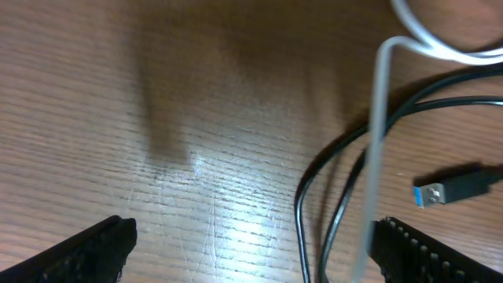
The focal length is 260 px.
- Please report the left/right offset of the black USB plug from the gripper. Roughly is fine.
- right: 113 millimetres
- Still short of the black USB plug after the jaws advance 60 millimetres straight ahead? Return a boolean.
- false
